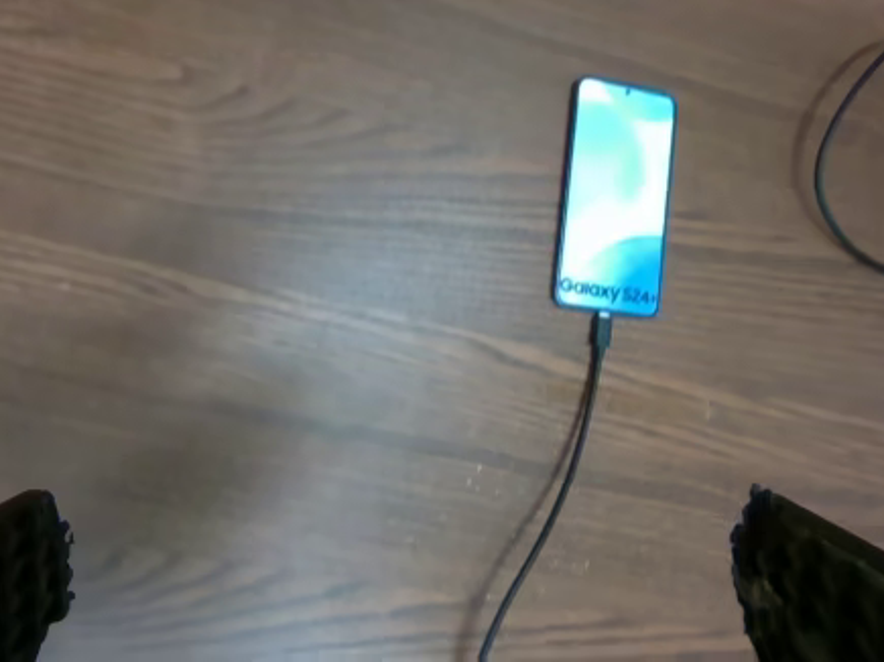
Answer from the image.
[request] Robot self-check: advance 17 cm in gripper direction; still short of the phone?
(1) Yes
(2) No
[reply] 1
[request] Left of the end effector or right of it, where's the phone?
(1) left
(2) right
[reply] 2
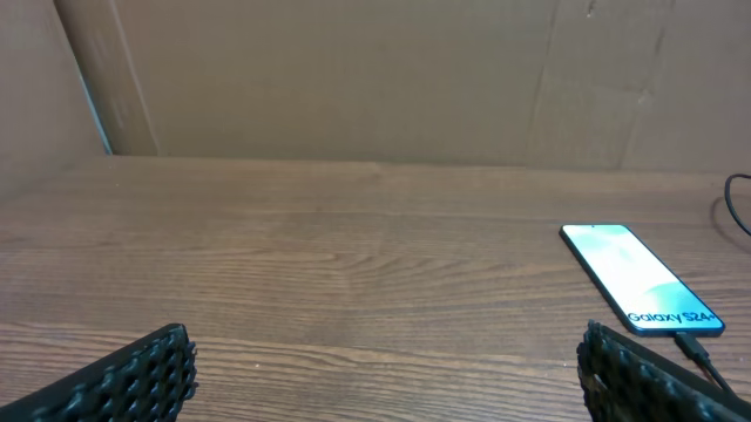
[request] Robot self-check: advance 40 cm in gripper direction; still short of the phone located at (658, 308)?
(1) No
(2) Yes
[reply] 1
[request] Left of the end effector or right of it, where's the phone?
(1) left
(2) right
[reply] 2
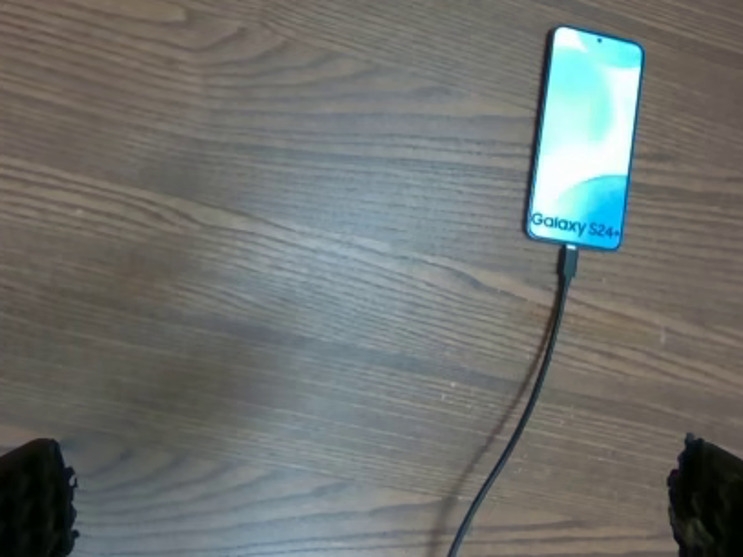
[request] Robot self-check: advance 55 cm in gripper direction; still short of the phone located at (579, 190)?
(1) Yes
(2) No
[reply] 2
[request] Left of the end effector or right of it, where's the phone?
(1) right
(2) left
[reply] 1
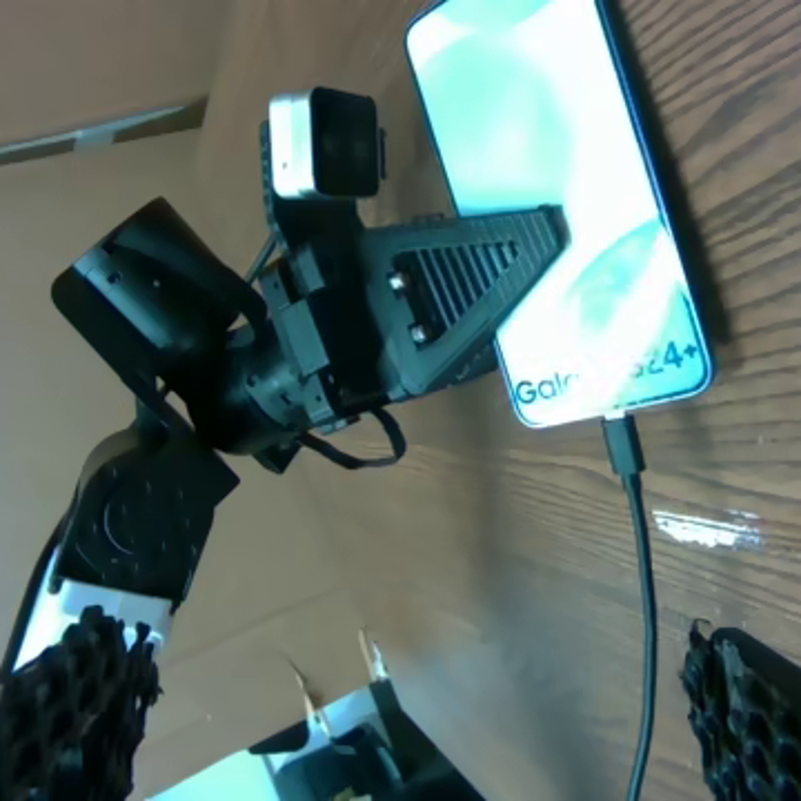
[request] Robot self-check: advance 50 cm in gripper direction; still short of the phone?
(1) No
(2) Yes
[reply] 1
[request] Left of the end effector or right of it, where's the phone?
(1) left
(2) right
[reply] 2
